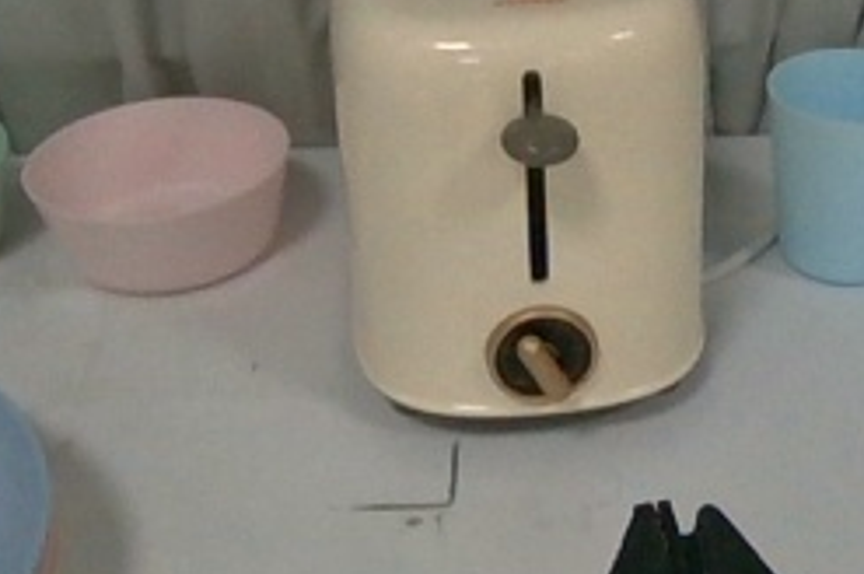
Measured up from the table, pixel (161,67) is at 2.0 inches.
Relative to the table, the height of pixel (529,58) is 5.9 inches.
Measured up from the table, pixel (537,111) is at 5.4 inches.
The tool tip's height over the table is 10.3 inches.
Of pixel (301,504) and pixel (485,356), pixel (301,504) is lower.
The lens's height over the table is 13.1 inches.
